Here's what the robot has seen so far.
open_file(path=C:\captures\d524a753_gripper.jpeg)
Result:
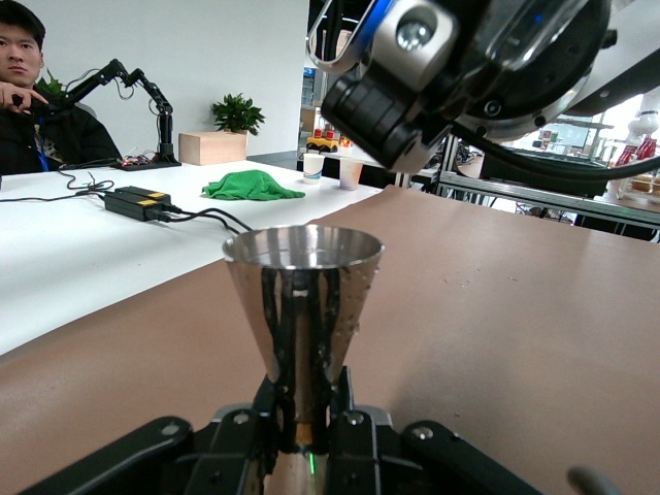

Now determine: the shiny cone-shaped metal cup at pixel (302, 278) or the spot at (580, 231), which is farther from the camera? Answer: the spot at (580, 231)
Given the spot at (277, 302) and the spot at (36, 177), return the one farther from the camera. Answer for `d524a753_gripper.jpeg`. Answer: the spot at (36, 177)
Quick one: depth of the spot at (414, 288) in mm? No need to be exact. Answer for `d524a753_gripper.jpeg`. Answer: 576 millimetres
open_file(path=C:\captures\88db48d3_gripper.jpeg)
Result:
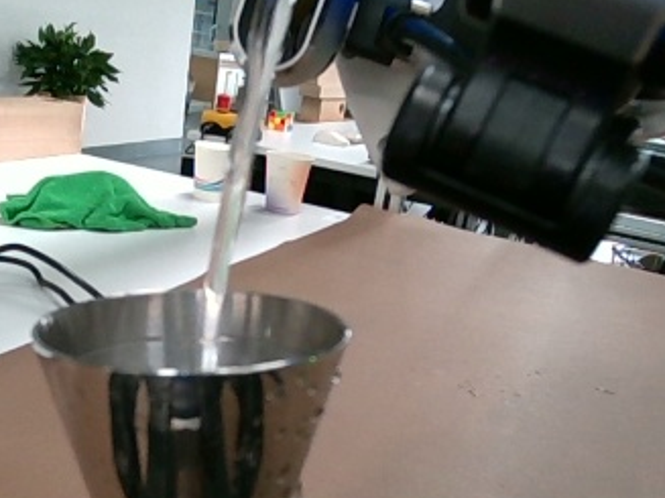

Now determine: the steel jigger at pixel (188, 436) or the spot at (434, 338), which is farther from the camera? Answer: the spot at (434, 338)
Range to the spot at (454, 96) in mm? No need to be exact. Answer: 179 millimetres
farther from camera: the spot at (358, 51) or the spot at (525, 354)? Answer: the spot at (525, 354)
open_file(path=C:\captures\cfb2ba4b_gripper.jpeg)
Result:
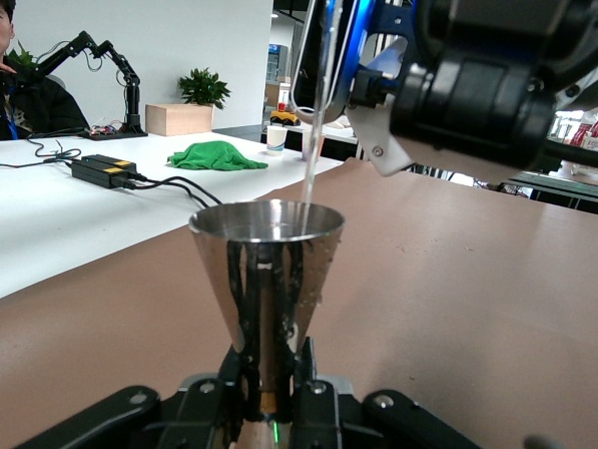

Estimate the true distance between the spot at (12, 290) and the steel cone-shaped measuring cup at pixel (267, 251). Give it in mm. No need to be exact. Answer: 406 millimetres
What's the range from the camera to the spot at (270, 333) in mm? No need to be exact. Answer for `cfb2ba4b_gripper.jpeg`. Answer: 117 millimetres
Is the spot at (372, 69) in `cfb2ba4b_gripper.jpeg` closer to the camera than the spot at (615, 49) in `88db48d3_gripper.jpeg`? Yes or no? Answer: no
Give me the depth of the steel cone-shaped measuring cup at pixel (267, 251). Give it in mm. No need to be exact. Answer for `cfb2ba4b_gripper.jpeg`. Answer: 103 millimetres
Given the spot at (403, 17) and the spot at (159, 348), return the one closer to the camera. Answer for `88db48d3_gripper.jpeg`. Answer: the spot at (159, 348)
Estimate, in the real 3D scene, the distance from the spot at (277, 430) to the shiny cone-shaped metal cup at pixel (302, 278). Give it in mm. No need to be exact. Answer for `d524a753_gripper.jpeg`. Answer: 63 millimetres
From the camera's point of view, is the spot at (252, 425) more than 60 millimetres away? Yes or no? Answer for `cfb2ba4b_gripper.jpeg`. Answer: yes
